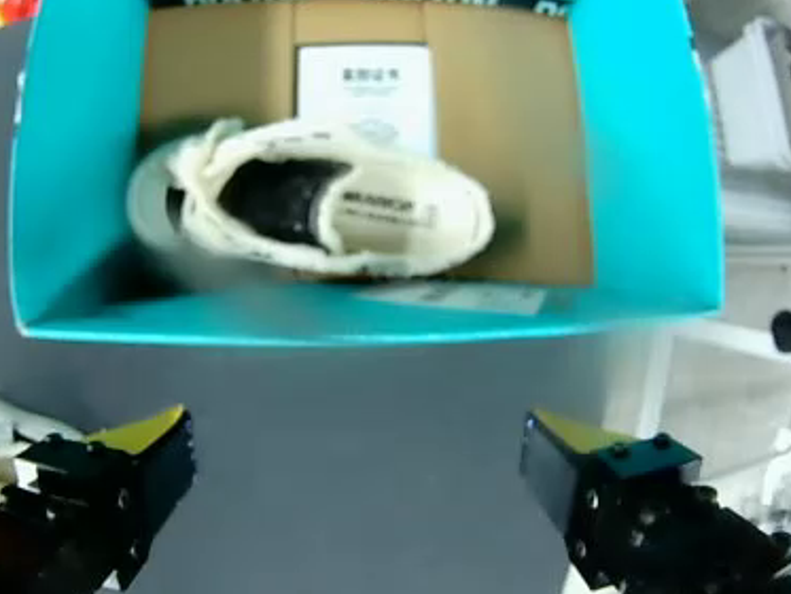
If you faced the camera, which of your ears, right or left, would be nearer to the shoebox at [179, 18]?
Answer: right
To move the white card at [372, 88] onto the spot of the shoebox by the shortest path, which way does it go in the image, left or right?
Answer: left
